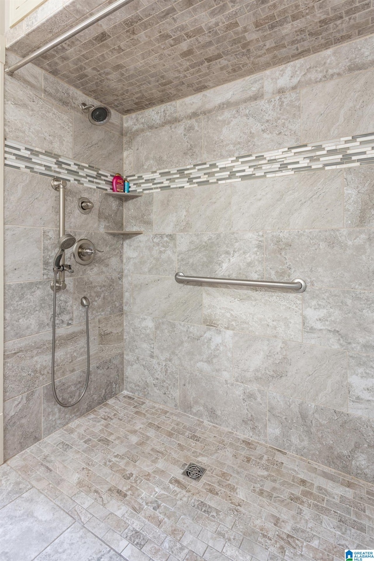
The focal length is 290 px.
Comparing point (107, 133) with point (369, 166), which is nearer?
point (369, 166)

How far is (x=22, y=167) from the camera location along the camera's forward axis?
5.13ft

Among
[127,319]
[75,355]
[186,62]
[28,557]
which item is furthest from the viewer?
[127,319]

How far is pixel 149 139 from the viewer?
6.75 feet

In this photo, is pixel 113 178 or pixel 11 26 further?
pixel 113 178

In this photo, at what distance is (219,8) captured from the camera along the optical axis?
1.21 meters

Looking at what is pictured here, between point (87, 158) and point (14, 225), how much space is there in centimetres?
70

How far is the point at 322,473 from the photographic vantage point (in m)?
1.46

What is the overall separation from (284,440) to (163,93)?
2.21 metres

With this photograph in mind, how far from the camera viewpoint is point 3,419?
1497 millimetres

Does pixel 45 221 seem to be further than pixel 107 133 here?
No

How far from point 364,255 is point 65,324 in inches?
66.7

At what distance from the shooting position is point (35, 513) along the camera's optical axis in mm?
1221

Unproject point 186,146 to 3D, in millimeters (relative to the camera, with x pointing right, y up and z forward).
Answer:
(-2, 870, 1898)

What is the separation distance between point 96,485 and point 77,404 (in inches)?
24.8

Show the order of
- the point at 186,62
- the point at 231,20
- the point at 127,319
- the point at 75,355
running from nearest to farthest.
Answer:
the point at 231,20
the point at 186,62
the point at 75,355
the point at 127,319

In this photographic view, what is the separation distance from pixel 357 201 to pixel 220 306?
91 cm

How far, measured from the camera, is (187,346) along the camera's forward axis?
1942mm

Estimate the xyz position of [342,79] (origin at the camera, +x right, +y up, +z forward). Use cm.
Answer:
(75, 98, 142)

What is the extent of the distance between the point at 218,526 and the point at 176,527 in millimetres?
166

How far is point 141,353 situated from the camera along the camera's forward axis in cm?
217

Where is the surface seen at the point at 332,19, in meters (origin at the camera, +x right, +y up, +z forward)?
(0.63, 1.13, 1.26)

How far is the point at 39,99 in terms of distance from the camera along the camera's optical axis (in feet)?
5.32
